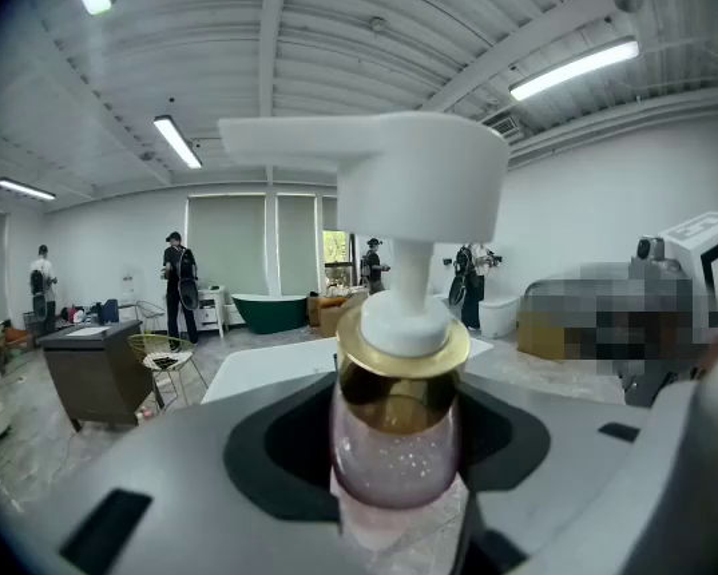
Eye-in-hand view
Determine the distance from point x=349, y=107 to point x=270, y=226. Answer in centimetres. 255.8 cm
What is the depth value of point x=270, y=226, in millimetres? 3633 mm
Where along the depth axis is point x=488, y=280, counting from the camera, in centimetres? 294.5 cm
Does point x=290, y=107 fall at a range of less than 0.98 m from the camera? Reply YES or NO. NO
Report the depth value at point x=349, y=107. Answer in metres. 1.779 m
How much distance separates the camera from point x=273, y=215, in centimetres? 362.8 cm
